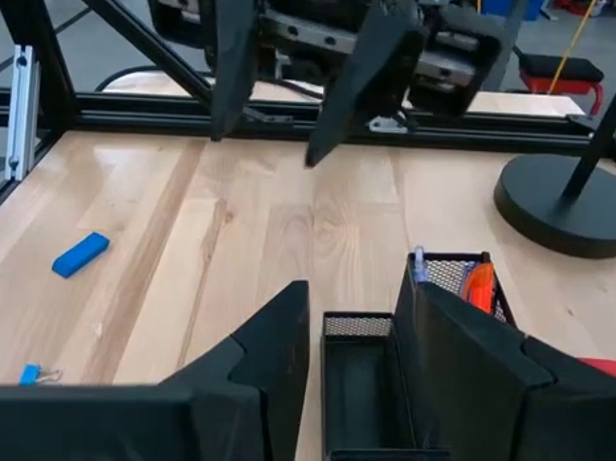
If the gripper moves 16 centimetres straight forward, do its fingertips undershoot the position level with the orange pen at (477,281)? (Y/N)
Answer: N
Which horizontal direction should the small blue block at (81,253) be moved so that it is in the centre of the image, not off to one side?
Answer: right
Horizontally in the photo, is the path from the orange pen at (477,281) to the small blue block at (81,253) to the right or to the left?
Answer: left
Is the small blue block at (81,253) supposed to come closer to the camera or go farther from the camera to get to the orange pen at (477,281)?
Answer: closer
